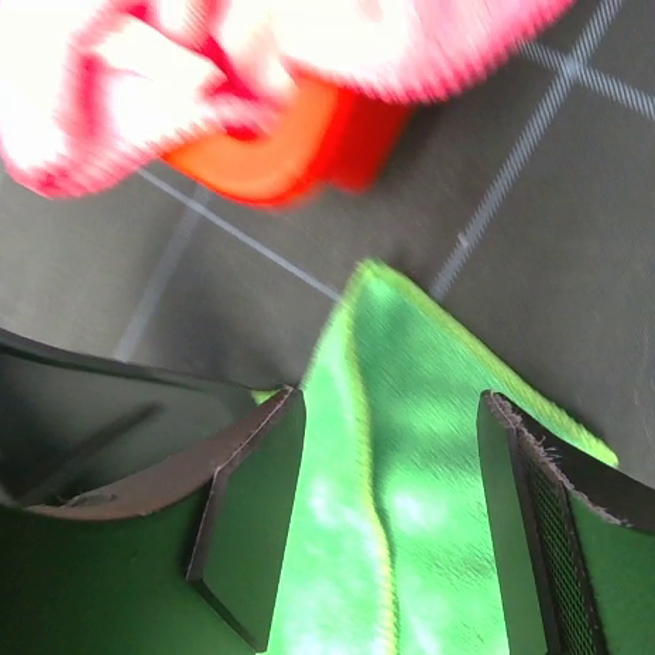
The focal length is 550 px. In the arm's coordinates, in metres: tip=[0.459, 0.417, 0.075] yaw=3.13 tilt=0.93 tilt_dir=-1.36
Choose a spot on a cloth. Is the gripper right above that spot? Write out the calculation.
Cloth: at (96, 85)
Where the gripper would land: (427, 392)
Gap right in the image ≈ -0.059 m
Gap up in the image ≈ 0.075 m
Image right, in the arm's axes = (cos(yaw), sin(yaw)) = (cos(3.13), sin(3.13)) = (-1.000, 0.012)
Image up, in the arm's axes = (-sin(yaw), cos(yaw)) = (-0.012, -1.000)
Move = gap right × image right + gap up × image up = -0.059 × (-1.000, 0.012) + 0.075 × (-0.012, -1.000) = (0.058, -0.076) m
New position = tip + move = (0.459, 0.417) + (0.058, -0.076) = (0.517, 0.341) m
Distance to move = √(0.058² + (-0.076)²) = 0.096 m
Lined up (within 0.02 m)? 0.096 ≥ 0.02, so no
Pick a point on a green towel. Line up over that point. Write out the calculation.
Green towel: at (388, 593)
Where the gripper would land: (427, 392)
Gap right in the image ≈ -0.013 m
Gap up in the image ≈ -0.072 m
Image right, in the arm's axes = (cos(yaw), sin(yaw)) = (cos(3.13), sin(3.13)) = (-1.000, 0.012)
Image up, in the arm's axes = (-sin(yaw), cos(yaw)) = (-0.012, -1.000)
Move = gap right × image right + gap up × image up = -0.013 × (-1.000, 0.012) + (-0.072) × (-0.012, -1.000) = (0.014, 0.072) m
New position = tip + move = (0.459, 0.417) + (0.014, 0.072) = (0.473, 0.489) m
Distance to move = √(0.014² + 0.072²) = 0.073 m
Lined up before moving (within 0.02 m)? 0.073 ≥ 0.02, so no
